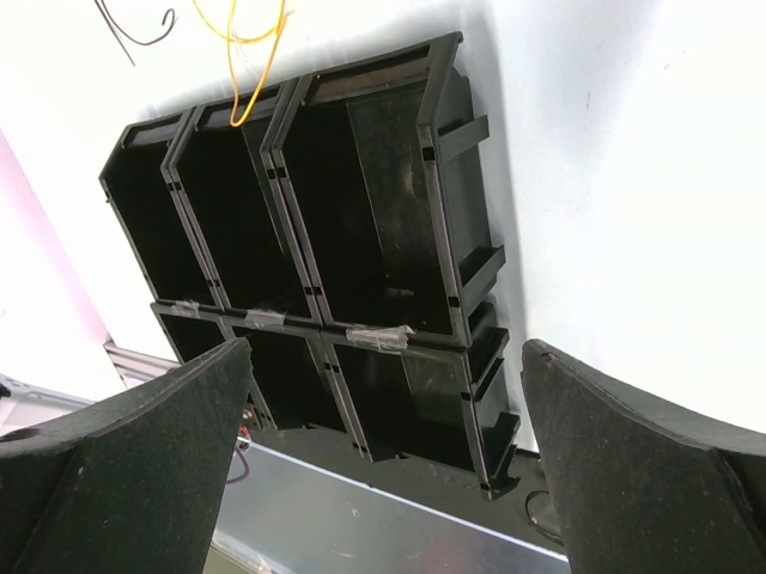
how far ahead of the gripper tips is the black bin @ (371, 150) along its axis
approx. 0.226 m
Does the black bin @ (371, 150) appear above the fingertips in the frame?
yes
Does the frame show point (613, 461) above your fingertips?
no
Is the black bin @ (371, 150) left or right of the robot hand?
left
